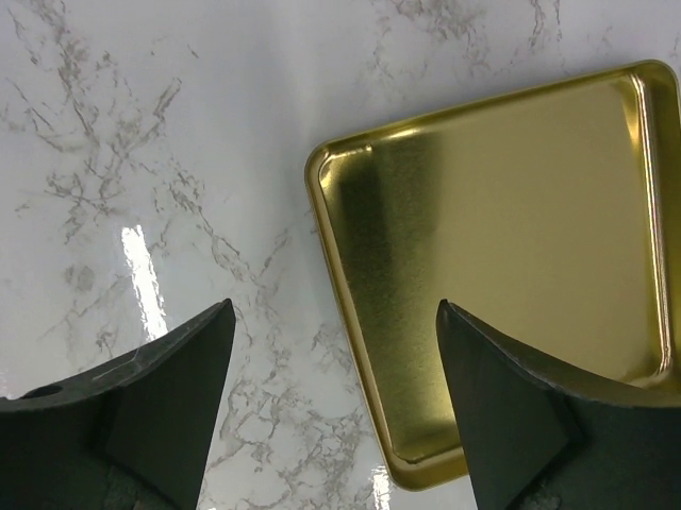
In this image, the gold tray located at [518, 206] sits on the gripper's right.
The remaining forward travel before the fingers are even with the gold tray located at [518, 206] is 6.8 centimetres.
